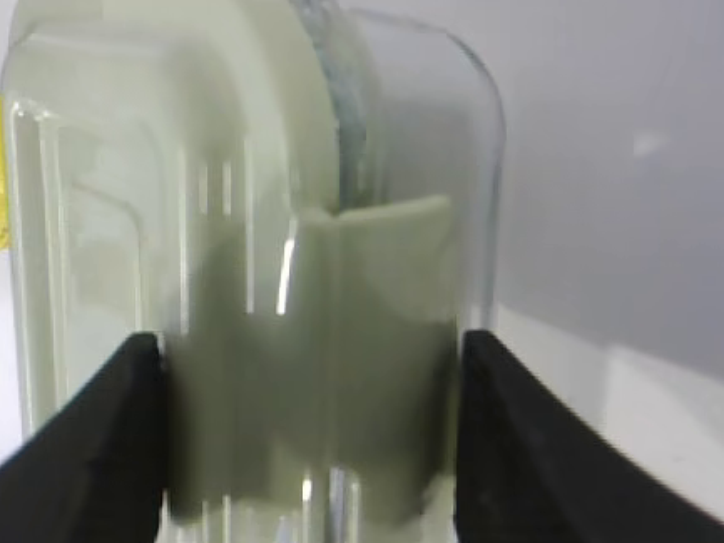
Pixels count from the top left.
* **greater camera distance (the spot at pixel [458, 461], the lunch box at [248, 149]):** the spot at pixel [458, 461]
* **greater camera distance (the spot at pixel [323, 306], the spot at pixel [535, 12]):** the spot at pixel [535, 12]
* **greater camera distance (the spot at pixel [184, 334], the spot at pixel [97, 351]):** the spot at pixel [97, 351]
